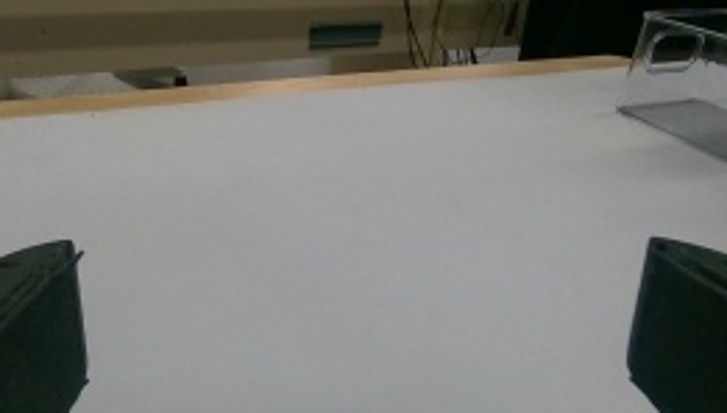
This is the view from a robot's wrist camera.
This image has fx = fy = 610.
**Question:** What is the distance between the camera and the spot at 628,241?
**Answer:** The z-distance from the camera to the spot at 628,241 is 31.6 centimetres.

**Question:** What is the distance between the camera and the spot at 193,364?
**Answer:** The z-distance from the camera to the spot at 193,364 is 20.4 centimetres.

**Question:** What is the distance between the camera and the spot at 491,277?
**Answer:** The z-distance from the camera to the spot at 491,277 is 27.4 centimetres.

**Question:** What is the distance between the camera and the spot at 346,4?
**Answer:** The z-distance from the camera to the spot at 346,4 is 158.4 centimetres.

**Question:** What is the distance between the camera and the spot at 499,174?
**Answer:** The z-distance from the camera to the spot at 499,174 is 37.0 centimetres.

